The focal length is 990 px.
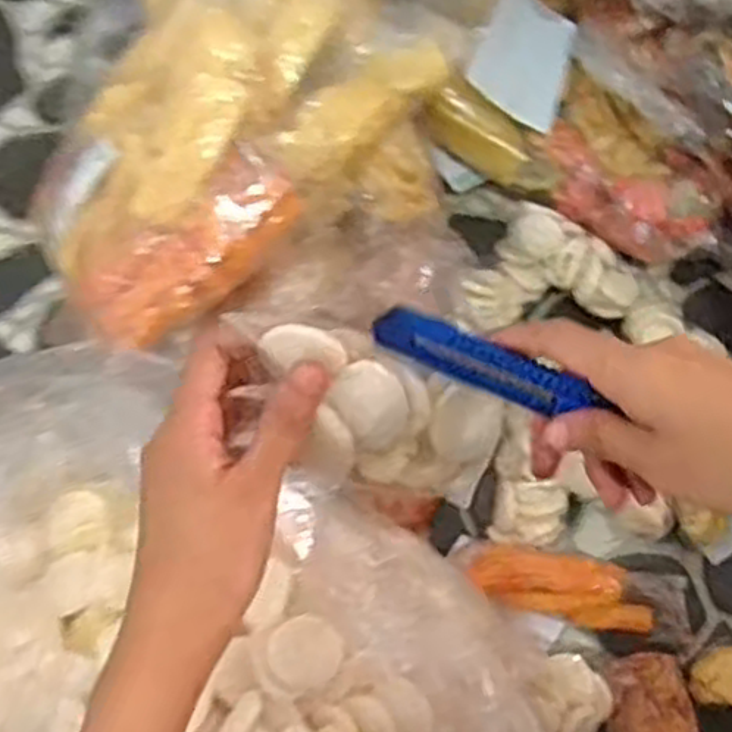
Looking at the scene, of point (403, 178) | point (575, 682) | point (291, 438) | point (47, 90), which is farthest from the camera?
point (47, 90)

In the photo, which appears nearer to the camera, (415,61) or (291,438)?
(291,438)

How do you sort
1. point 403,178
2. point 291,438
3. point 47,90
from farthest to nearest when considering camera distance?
point 47,90 → point 403,178 → point 291,438

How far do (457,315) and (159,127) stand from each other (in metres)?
0.225

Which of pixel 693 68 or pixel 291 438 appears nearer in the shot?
pixel 291 438

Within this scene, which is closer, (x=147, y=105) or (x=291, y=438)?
(x=291, y=438)

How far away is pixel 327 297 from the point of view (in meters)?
0.648

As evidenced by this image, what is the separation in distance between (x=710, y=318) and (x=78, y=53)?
552mm

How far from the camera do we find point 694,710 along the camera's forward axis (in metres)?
0.601

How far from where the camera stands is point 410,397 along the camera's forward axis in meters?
0.389

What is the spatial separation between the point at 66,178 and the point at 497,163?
29.7 centimetres

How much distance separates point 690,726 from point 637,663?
49 millimetres

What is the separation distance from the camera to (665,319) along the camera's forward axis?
26.18 inches

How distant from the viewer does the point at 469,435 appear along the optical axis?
403 mm

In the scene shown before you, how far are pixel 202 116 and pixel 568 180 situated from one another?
0.885 ft

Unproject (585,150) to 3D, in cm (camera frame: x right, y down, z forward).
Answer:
(16.5, -16.1, 71.9)

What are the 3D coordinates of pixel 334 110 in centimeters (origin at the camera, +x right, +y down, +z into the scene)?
(-1.8, -15.7, 61.5)

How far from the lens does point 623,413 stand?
338 millimetres

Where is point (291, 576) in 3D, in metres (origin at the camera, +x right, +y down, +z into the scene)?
(-0.037, 0.113, 0.544)

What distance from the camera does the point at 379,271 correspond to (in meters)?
0.661

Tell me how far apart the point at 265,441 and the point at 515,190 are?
426mm

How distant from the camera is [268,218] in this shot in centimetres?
62.5

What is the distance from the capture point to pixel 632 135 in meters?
0.721
